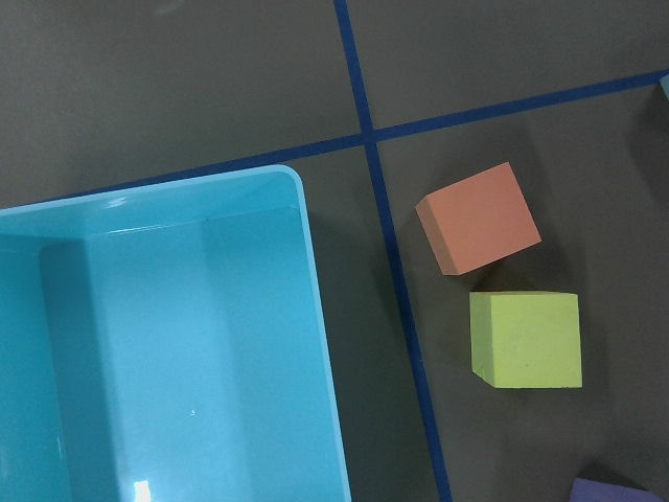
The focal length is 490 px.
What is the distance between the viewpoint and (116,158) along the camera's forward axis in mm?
408

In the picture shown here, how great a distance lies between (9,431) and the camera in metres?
0.352

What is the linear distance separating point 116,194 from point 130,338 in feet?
0.490

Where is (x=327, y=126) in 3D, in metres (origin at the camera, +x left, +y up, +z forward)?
(0.006, 0.106, 0.404)

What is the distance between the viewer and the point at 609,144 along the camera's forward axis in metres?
0.398

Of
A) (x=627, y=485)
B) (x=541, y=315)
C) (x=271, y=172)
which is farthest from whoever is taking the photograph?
(x=627, y=485)

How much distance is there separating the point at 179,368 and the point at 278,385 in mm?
83

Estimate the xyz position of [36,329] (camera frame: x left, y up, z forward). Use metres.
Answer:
(0.241, -0.062, 0.391)

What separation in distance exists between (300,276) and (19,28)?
1.057 ft

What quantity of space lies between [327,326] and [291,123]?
0.171 meters

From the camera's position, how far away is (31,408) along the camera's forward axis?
37.5cm

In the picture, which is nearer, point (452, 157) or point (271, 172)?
point (271, 172)

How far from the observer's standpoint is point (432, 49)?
0.404m

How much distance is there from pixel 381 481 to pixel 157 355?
0.210 m

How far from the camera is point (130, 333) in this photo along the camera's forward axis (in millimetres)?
401

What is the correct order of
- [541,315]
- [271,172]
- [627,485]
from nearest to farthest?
[271,172] → [541,315] → [627,485]

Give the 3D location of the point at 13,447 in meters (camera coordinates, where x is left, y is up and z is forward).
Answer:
(0.235, -0.142, 0.352)

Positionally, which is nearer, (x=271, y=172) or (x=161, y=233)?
(x=271, y=172)

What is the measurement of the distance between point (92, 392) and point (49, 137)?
0.713ft

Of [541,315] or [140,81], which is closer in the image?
[541,315]

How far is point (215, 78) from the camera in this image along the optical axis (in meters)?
0.407

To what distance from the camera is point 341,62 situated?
405 millimetres

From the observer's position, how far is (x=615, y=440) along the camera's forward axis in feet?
1.281
